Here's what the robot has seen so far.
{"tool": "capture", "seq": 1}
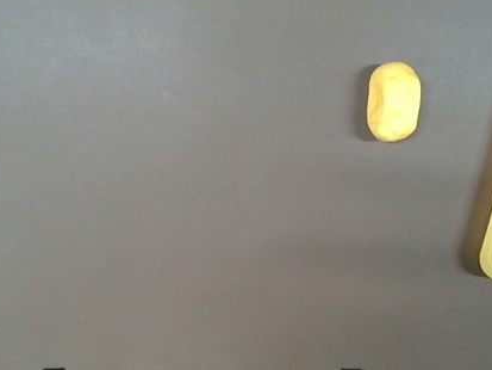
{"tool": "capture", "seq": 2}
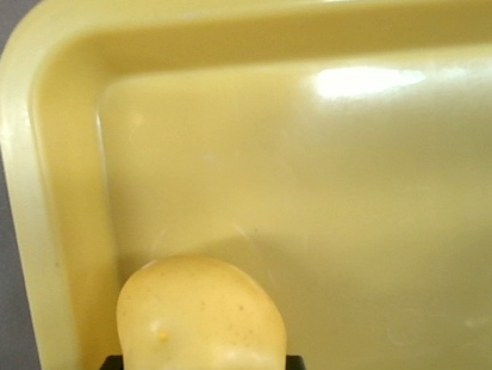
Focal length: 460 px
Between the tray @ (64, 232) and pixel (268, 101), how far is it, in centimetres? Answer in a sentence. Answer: The real-world distance between pixel (268, 101) and the tray @ (64, 232) is approximately 8.9 cm.
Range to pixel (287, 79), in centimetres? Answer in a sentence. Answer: Pixel (287, 79) sits 17.6 cm from the camera.
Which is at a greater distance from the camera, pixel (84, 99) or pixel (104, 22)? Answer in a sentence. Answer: Given pixel (84, 99) and pixel (104, 22), the farther one from the lens is pixel (84, 99).
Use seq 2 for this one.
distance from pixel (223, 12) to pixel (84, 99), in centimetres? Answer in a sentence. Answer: Pixel (223, 12) and pixel (84, 99) are 6.1 cm apart.
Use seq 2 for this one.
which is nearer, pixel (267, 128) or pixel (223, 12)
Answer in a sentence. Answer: Comparing how far pixel (267, 128) and pixel (223, 12) are from the camera, the nearer is pixel (223, 12).
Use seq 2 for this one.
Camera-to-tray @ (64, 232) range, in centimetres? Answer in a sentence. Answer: From the look of it, the tray @ (64, 232) is 16.5 cm from the camera.
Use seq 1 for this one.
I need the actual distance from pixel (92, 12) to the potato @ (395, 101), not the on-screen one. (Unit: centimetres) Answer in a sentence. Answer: Going straight from pixel (92, 12) to the potato @ (395, 101) covers 38.9 cm.
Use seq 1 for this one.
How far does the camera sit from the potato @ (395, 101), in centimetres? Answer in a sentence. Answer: Along the camera's viewing axis, the potato @ (395, 101) is 56.5 cm out.
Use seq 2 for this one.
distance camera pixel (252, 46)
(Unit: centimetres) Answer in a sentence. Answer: The z-distance from the camera to pixel (252, 46) is 16.2 cm.
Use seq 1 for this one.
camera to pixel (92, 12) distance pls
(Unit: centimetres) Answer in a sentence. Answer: Measured from the camera, pixel (92, 12) is 58.8 cm away.
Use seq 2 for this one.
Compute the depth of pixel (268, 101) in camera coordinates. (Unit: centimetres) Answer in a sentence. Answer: The estimated depth of pixel (268, 101) from the camera is 17.6 cm.
